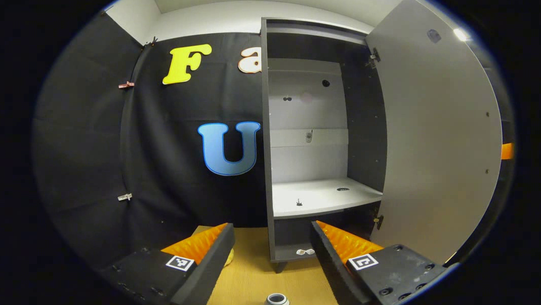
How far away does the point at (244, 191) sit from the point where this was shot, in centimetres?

78.1 centimetres.

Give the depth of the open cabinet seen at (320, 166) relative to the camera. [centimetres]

63.8 centimetres.

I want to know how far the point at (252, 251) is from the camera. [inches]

22.1 inches.

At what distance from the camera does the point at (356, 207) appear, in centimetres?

52.8 centimetres.

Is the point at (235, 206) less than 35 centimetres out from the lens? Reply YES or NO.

NO.

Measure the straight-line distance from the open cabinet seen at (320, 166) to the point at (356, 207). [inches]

9.5 inches.

